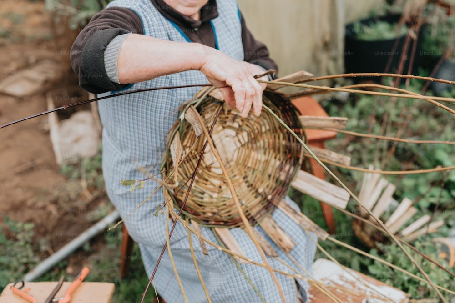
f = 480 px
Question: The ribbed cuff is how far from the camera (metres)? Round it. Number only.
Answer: 1.0

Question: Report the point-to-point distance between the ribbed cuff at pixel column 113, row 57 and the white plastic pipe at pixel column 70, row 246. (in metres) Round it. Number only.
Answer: 0.9

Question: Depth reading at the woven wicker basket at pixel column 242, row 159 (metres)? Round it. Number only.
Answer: 1.3

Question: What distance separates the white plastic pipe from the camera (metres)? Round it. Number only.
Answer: 1.6

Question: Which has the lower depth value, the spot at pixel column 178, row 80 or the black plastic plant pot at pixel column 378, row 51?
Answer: spot at pixel column 178, row 80

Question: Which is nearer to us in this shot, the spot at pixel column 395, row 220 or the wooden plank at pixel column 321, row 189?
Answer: wooden plank at pixel column 321, row 189

